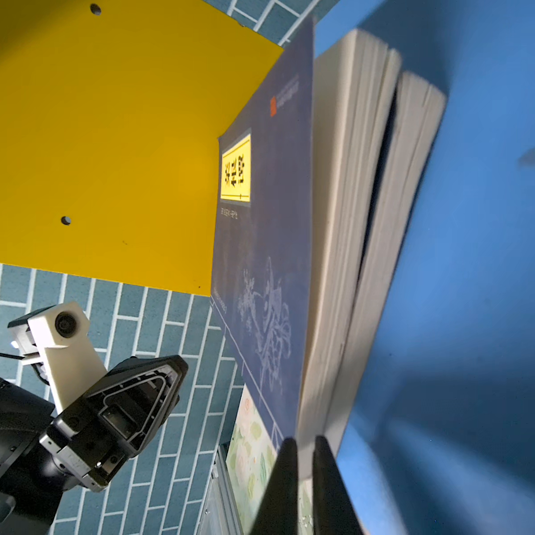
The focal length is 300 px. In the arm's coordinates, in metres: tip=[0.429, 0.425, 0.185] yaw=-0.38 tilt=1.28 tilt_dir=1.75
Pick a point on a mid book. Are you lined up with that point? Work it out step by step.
Mid book: at (317, 181)
Where the gripper would land, going straight down: (358, 452)
Offset right in the image ≈ 0.037 m (measured parallel to the ground, though from here the point appears left of the landing spot)
Offset up in the image ≈ 0.070 m
Image right, in the arm's axes = (cos(yaw), sin(yaw)) = (cos(-0.38), sin(-0.38)) = (0.929, -0.371)
Image up, in the arm's axes = (-sin(yaw), cos(yaw)) = (0.371, 0.929)
Move = offset right × image right + offset up × image up = 0.037 × (0.929, -0.371) + 0.070 × (0.371, 0.929) = (0.060, 0.051) m
Goal = tip + move = (0.429, 0.425) + (0.060, 0.051) = (0.489, 0.476) m
Length of the move = √(0.060² + 0.051²) = 0.079 m
Lined up (within 0.02 m)? 0.079 ≥ 0.02, so no
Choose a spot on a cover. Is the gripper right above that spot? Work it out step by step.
Cover: at (264, 220)
Where the gripper would land, going straight down: (358, 452)
Offset right in the image ≈ -0.004 m
Offset up in the image ≈ 0.083 m
Image right, in the arm's axes = (cos(yaw), sin(yaw)) = (cos(-0.38), sin(-0.38)) = (0.929, -0.371)
Image up, in the arm's axes = (-sin(yaw), cos(yaw)) = (0.371, 0.929)
Move = offset right × image right + offset up × image up = -0.004 × (0.929, -0.371) + 0.083 × (0.371, 0.929) = (0.027, 0.079) m
Goal = tip + move = (0.429, 0.425) + (0.027, 0.079) = (0.456, 0.504) m
Length of the move = √(0.027² + 0.079²) = 0.083 m
Lined up (within 0.02 m)? 0.083 ≥ 0.02, so no
